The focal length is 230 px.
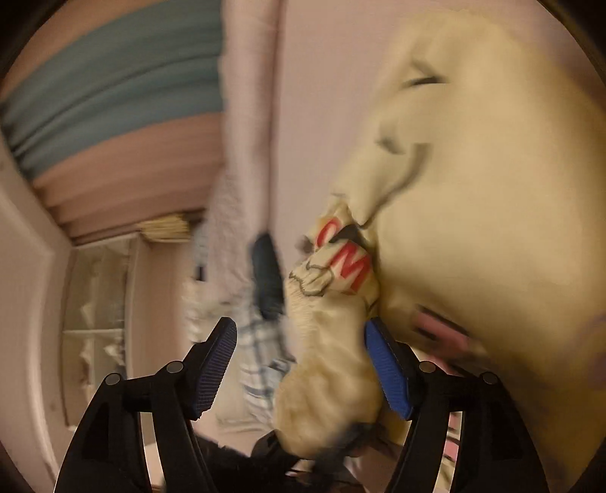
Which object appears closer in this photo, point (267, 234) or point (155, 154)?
point (267, 234)

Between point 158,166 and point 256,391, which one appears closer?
point 256,391

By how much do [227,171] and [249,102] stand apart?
96.2 centimetres

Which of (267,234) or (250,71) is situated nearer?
(250,71)

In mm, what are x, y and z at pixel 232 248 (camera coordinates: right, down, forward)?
(-330, -48, 1115)

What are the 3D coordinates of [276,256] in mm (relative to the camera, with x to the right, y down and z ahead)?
(-71, -6, 703)

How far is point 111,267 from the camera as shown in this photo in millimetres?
1430

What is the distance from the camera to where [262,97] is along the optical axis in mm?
351

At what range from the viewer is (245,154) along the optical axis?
18.26 inches

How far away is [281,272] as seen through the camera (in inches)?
26.88

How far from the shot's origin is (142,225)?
149.8 cm

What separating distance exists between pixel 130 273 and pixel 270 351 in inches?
52.31

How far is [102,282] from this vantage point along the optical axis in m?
1.360

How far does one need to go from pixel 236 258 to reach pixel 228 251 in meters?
0.069

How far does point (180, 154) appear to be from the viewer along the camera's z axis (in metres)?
1.206

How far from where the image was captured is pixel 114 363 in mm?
1098

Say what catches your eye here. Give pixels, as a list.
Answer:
- pants [335, 344]

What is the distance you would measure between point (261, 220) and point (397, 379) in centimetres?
63.0
